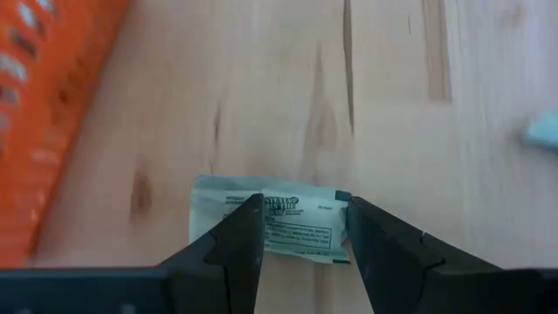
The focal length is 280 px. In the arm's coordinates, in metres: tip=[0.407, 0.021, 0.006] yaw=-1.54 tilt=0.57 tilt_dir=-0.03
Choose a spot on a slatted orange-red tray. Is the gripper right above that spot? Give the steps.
Slatted orange-red tray: at (58, 33)
Spot straight below the gripper: (307, 209)
Offset right in the image ≈ -0.083 m
Offset up in the image ≈ 0.055 m
Image right, in the arm's axes = (cos(yaw), sin(yaw)) = (cos(-1.54), sin(-1.54)) = (0.031, -1.000)
Image up, in the arm's axes = (-sin(yaw), cos(yaw)) = (1.000, 0.031)
Move = offset right × image right + offset up × image up = -0.083 × (0.031, -1.000) + 0.055 × (1.000, 0.031) = (0.052, 0.085) m
Target = tip + move = (0.407, 0.021) + (0.052, 0.085) = (0.459, 0.106) m
Distance to move = √(0.052² + 0.085²) = 0.100 m
Lined up (within 0.02 m)? 0.100 ≥ 0.02, so no
